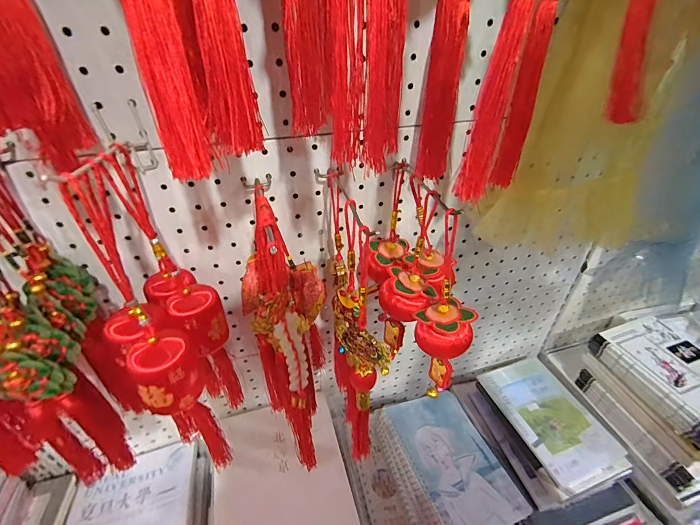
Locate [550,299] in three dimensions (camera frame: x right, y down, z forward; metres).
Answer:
(0.364, 0.066, 0.617)

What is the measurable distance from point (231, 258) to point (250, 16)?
23.1 cm

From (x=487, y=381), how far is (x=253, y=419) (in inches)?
16.77

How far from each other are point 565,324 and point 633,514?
0.309 m

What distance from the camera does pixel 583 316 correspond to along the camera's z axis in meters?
0.686

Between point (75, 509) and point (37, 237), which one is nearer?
point (37, 237)

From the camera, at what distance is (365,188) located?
0.386m

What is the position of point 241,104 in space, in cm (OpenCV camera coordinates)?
(-5.9, -8.6, 18.6)

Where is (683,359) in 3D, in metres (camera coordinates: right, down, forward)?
(0.552, 0.160, 0.562)

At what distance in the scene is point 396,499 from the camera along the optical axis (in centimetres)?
52.3

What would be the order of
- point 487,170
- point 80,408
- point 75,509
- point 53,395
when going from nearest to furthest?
point 487,170 → point 53,395 → point 80,408 → point 75,509

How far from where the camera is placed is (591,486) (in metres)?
0.509

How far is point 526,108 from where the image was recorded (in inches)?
10.67

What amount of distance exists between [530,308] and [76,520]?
78.0 cm

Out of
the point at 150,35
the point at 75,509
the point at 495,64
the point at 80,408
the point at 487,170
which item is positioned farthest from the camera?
the point at 75,509

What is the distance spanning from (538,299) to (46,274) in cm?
68.1

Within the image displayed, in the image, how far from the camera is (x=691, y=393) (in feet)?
1.677

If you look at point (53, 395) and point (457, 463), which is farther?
point (457, 463)

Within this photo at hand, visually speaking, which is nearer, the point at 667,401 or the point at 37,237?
the point at 37,237

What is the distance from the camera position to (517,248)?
505mm

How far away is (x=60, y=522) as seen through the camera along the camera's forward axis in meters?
0.477

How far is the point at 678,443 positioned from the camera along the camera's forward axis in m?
0.502

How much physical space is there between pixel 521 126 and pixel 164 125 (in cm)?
26.3
